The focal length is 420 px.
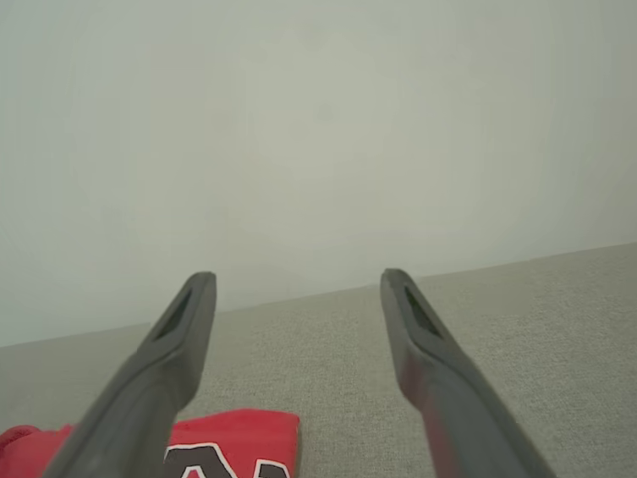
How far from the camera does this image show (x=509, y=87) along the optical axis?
0.57 m

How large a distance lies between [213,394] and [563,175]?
55.3 centimetres

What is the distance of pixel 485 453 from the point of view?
0.201 feet

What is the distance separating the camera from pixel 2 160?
26.32 inches

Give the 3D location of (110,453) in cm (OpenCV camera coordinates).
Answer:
(-3.1, 3.2, 5.9)

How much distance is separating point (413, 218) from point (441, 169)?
0.08 m

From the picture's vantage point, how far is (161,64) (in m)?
0.60

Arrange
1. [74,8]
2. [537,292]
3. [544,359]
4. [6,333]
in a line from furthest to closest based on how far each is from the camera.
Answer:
[6,333] → [74,8] → [537,292] → [544,359]

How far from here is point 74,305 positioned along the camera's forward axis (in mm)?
739

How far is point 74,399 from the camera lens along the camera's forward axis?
0.37m

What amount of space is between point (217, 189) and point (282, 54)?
0.22 meters

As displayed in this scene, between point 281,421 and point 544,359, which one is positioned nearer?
point 281,421

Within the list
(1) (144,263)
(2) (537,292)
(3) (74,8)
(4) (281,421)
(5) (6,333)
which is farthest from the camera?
(5) (6,333)

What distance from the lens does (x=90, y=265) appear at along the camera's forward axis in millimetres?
710

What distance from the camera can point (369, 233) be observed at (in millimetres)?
647

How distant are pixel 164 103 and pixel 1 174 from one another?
0.32 meters

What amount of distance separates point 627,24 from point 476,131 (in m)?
0.22

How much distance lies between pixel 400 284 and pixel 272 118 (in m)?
0.55

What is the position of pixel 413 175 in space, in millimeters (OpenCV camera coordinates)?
(138, -92, 615)

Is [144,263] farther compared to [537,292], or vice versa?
[144,263]

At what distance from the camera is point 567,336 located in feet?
1.02

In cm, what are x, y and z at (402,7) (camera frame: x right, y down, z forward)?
(10.7, -29.8, 55.4)

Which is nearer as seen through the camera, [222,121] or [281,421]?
[281,421]
